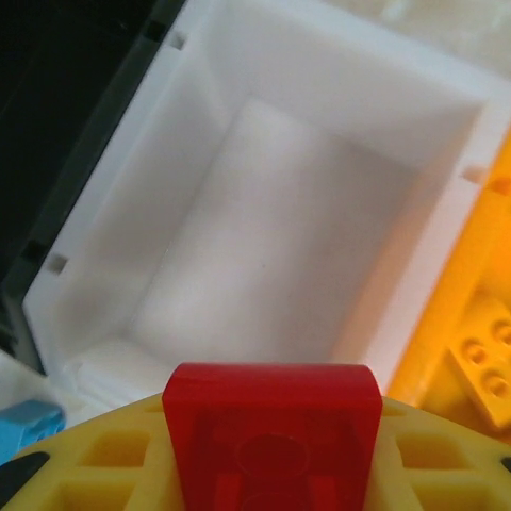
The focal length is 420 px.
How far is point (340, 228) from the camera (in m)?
0.214
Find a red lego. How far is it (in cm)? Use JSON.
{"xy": [268, 437], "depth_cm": 5.8}
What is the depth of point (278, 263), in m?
0.214
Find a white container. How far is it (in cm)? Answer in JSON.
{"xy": [292, 146], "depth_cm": 22.0}
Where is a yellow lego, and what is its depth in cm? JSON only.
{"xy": [509, 382], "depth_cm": 18.1}
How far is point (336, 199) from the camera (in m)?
0.215
